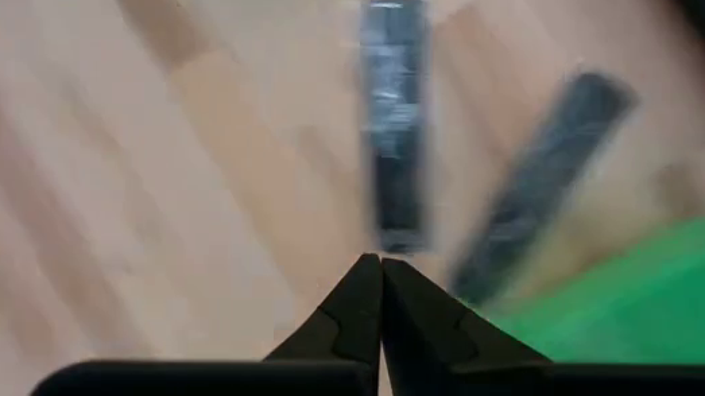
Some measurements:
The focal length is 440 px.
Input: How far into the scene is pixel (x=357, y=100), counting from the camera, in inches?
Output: 8.7 inches.
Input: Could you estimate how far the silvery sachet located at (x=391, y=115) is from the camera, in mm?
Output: 219 millimeters.
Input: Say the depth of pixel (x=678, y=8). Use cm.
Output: 19.9 centimeters.
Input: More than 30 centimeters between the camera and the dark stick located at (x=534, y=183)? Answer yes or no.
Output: No.
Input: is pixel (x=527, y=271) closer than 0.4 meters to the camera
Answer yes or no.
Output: Yes.
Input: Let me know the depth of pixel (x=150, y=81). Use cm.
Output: 23.5 centimeters.
